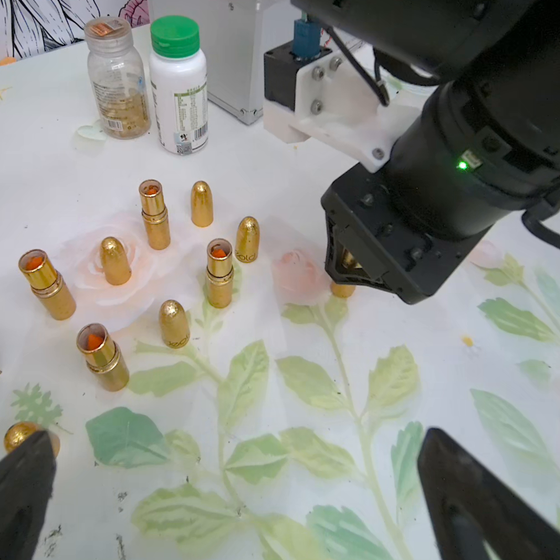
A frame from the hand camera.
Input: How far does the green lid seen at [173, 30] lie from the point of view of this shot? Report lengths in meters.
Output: 0.305 m
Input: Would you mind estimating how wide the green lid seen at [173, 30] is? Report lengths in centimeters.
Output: 3.8 cm
